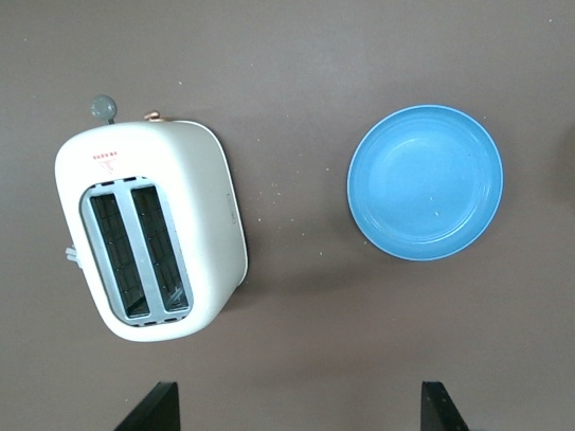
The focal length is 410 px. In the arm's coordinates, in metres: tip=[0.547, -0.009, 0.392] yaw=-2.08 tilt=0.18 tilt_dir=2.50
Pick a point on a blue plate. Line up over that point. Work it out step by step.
Blue plate: at (426, 169)
Spot straight below the gripper: (326, 202)
Offset right in the picture ≈ 0.131 m
Offset up in the picture ≈ 0.042 m
Picture right, in the arm's axes = (cos(yaw), sin(yaw)) = (cos(-2.08), sin(-2.08)) = (-0.487, -0.873)
Picture up, in the arm's axes = (-sin(yaw), cos(yaw)) = (0.873, -0.487)
Move = offset right × picture right + offset up × picture up = 0.131 × (-0.487, -0.873) + 0.042 × (0.873, -0.487) = (-0.027, -0.135) m
Goal = tip + move = (0.547, -0.009) + (-0.027, -0.135) = (0.520, -0.144) m
Distance to move = √((-0.027)² + (-0.135)²) = 0.138 m
Lined up before moving (within 0.02 m)? 0.138 ≥ 0.02, so no
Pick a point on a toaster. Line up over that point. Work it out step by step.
Toaster: at (146, 191)
Spot straight below the gripper: (326, 202)
Offset right in the picture ≈ -0.181 m
Offset up in the picture ≈ 0.039 m
Picture right, in the arm's axes = (cos(yaw), sin(yaw)) = (cos(-2.08), sin(-2.08)) = (-0.487, -0.873)
Picture up, in the arm's axes = (-sin(yaw), cos(yaw)) = (0.873, -0.487)
Move = offset right × picture right + offset up × picture up = -0.181 × (-0.487, -0.873) + 0.039 × (0.873, -0.487) = (0.122, 0.139) m
Goal = tip + move = (0.547, -0.009) + (0.122, 0.139) = (0.669, 0.130) m
Distance to move = √(0.122² + 0.139²) = 0.185 m
Lined up before moving (within 0.02 m)? 0.185 ≥ 0.02, so no
